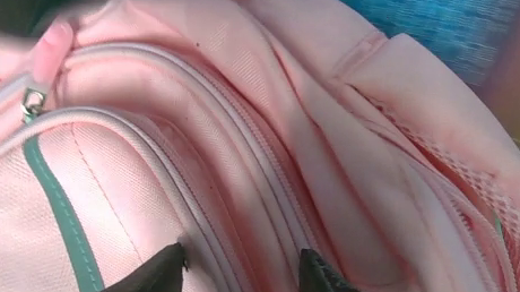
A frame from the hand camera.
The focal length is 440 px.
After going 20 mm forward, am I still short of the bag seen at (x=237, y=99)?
yes
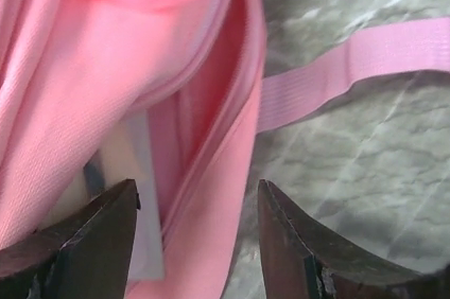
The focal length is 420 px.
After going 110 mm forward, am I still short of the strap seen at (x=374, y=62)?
no
